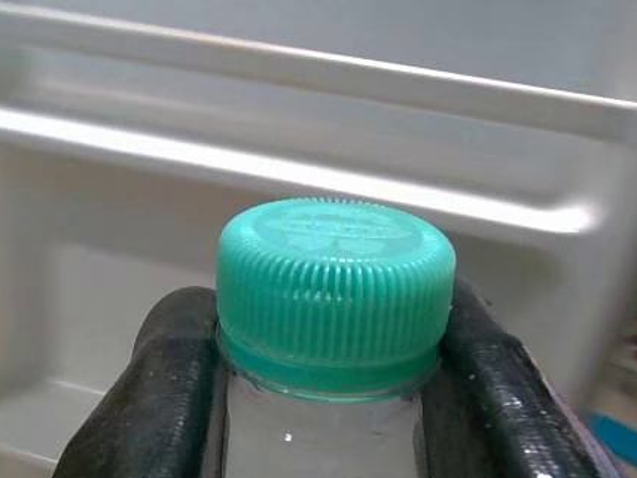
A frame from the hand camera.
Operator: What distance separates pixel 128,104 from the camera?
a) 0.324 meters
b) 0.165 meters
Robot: a
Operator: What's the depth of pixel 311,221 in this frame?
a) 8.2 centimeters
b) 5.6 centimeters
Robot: a
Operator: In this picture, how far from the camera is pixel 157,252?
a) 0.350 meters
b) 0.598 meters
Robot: a
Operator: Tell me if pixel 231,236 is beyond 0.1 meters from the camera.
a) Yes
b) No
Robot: b
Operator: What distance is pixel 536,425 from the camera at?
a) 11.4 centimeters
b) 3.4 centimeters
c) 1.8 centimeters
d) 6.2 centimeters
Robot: d
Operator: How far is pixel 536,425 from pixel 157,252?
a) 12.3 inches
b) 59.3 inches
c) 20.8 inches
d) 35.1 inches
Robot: a
